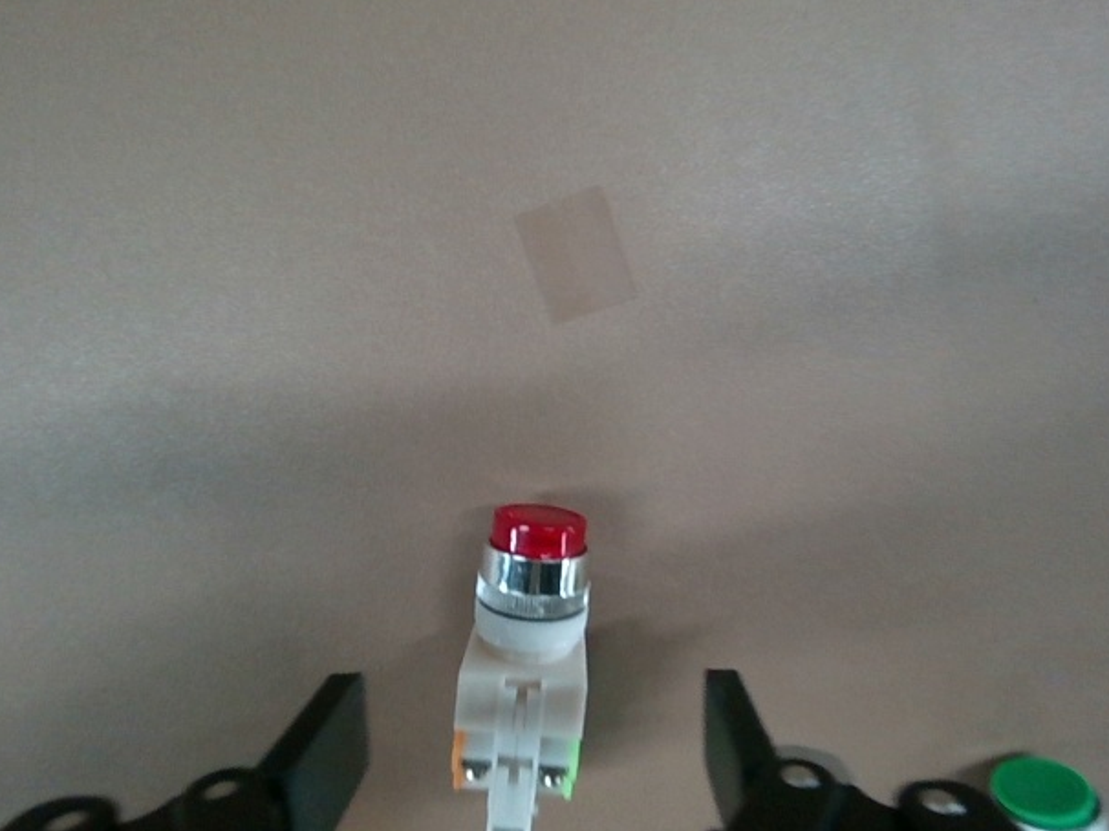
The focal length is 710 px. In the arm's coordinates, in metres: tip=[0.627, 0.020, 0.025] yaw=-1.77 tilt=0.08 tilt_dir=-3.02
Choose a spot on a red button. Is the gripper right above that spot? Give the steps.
Red button: pixel (531, 641)
Going straight down, the gripper lands at: (537, 698)
Error right in the image ≈ -0.002 m
Error up in the image ≈ 0.013 m
Image right, in the arm's axes = (cos(yaw), sin(yaw)) = (cos(-1.77), sin(-1.77)) = (-0.198, -0.980)
Image up, in the arm's axes = (-sin(yaw), cos(yaw)) = (0.980, -0.198)
Move = error right × image right + error up × image up = -0.002 × (-0.198, -0.980) + 0.013 × (0.980, -0.198) = (0.013, -0.001) m
Target = tip + move = (0.627, 0.020) + (0.013, -0.001) = (0.640, 0.019) m
Length of the move = √(0.013² + (-0.001)²) = 0.013 m
Lined up (within 0.02 m)? 0.013 < 0.02, so yes
